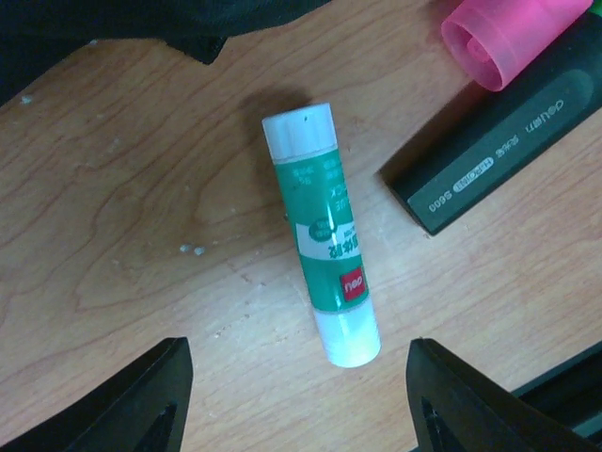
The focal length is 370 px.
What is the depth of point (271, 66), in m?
0.11
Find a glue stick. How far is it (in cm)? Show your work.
Position in the image: (322, 236)
Edge pixels: (295, 111), (358, 365)
Apparent span = sqrt((358 - 295)^2 + (365 - 111)^2) = 262 px
Physical span: about 8.0 cm
Distance from the camera = focal length * physical span / apparent span = 370 * 8.0 / 262 = 11.3 cm
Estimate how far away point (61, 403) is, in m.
0.13
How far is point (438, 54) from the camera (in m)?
0.11
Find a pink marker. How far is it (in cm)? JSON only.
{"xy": [513, 36], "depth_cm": 9.8}
